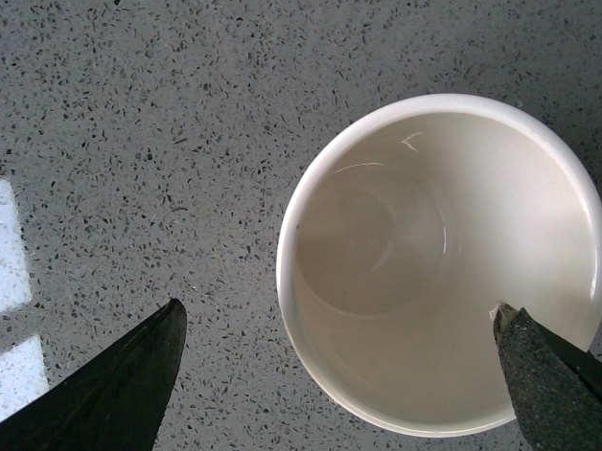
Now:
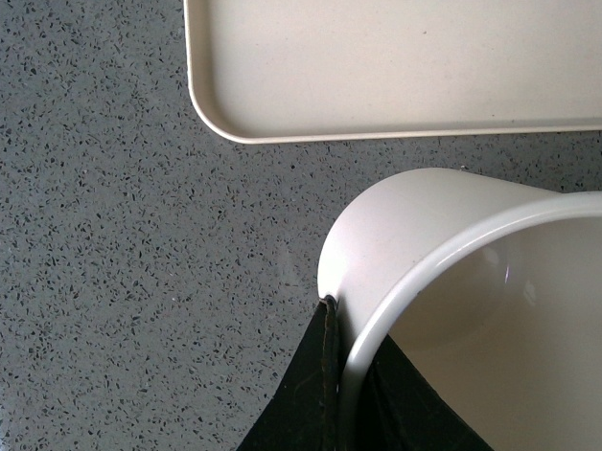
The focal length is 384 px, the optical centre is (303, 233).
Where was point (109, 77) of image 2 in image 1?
out of view
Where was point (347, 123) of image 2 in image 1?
out of view
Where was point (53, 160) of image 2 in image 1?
out of view
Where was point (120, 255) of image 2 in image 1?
out of view
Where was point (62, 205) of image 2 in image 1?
out of view
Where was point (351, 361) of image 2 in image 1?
moved
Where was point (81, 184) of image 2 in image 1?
out of view
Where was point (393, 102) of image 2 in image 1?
out of view
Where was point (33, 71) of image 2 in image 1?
out of view
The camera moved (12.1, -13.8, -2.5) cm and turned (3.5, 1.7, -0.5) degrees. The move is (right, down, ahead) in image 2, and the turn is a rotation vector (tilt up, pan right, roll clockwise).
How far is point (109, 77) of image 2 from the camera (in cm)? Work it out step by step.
Match in image 1: out of view, so can't triangulate
Estimated depth ~ 21.0 cm
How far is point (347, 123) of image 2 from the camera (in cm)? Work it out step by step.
Match in image 1: out of view, so can't triangulate
Estimated depth ~ 22.1 cm
